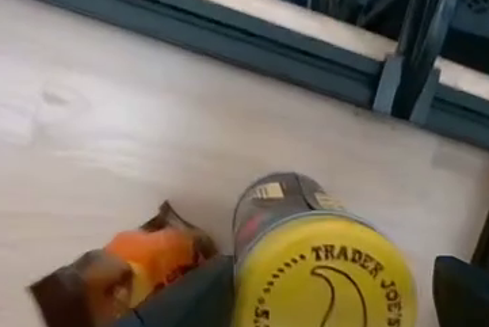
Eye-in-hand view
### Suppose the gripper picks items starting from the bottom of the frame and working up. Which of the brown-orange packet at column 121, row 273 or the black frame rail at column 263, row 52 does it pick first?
the brown-orange packet

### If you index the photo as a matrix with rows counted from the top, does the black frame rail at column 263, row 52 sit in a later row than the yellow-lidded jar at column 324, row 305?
no

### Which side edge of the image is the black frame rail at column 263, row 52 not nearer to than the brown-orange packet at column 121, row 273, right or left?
left

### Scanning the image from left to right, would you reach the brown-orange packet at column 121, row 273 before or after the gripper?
before

